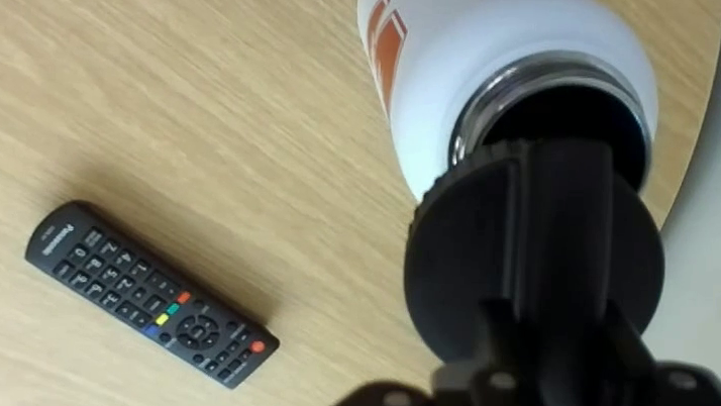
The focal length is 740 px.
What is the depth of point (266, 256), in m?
0.48
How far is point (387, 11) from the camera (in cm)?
30.7
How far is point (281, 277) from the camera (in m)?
0.49
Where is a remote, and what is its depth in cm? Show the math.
Pixel: (80, 249)
Edge pixels: (42, 222), (260, 362)
Apparent size = sqrt((260 - 42)^2 + (362 - 222)^2) = 259 px
Real size ≈ 15.5 cm
Depth = focal length * real size / apparent size = 740 * 15.5 / 259 = 44.3 cm
